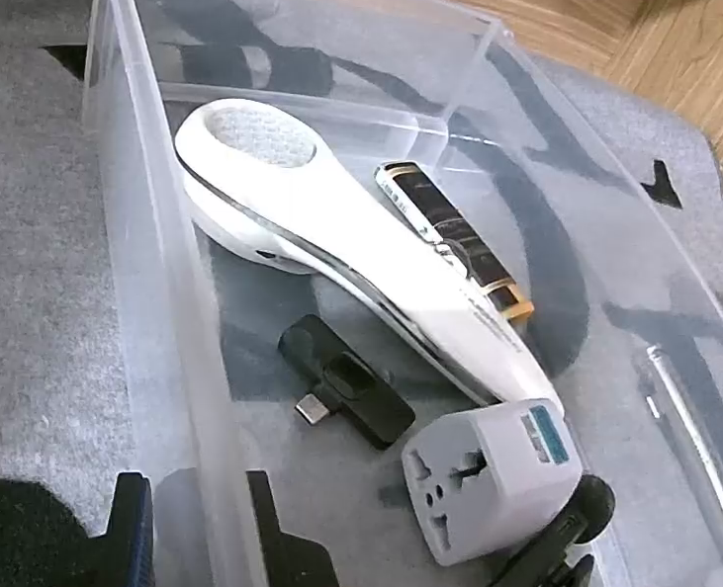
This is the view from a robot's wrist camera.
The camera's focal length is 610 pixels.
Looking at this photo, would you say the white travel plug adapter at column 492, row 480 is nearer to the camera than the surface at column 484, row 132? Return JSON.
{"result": true}
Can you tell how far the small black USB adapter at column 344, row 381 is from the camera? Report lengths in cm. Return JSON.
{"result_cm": 16.9}
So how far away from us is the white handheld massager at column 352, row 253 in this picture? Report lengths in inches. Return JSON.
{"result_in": 6.8}
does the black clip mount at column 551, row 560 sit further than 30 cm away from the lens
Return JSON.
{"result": false}
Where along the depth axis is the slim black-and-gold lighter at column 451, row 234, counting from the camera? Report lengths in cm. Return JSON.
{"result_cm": 22.8}
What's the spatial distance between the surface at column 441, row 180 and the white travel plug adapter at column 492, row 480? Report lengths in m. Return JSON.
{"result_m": 0.167}
